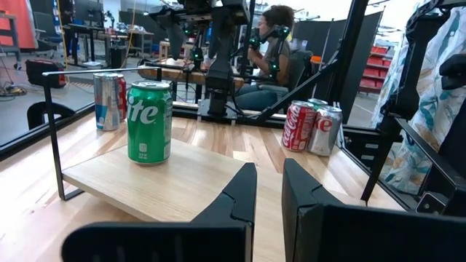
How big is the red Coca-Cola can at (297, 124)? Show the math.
Physical size ≈ 13.0 cm
Edge pixels: (290, 150), (305, 102)
Apparent size = √((305 - 290)² + (150 - 102)²) = 50 px
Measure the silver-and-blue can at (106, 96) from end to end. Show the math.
Physical size ≈ 14.0 cm
Edge pixels: (106, 73), (106, 130)
Apparent size = 130 - 73 = 57 px
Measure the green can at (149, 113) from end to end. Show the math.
Physical size ≈ 13.1 cm
Edge pixels: (149, 81), (149, 164)
Apparent size = 164 - 81 = 83 px
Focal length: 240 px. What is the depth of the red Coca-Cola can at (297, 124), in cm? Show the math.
Depth = focal length × physical size / apparent size = 240 × 13.0 / 50 = 62.4 cm
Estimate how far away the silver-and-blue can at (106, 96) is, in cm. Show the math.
Depth = focal length × physical size / apparent size = 240 × 14.0 / 57 = 58.9 cm
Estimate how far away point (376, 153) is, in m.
0.82
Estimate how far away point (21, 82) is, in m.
3.78
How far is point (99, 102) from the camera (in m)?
0.56
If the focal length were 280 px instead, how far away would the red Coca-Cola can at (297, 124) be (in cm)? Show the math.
Depth = focal length × physical size / apparent size = 280 × 13.0 / 50 = 72.8 cm
